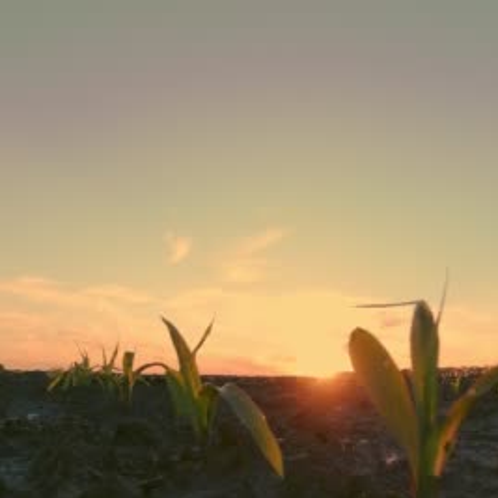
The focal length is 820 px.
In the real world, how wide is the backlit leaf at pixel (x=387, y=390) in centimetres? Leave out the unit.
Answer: 1.4
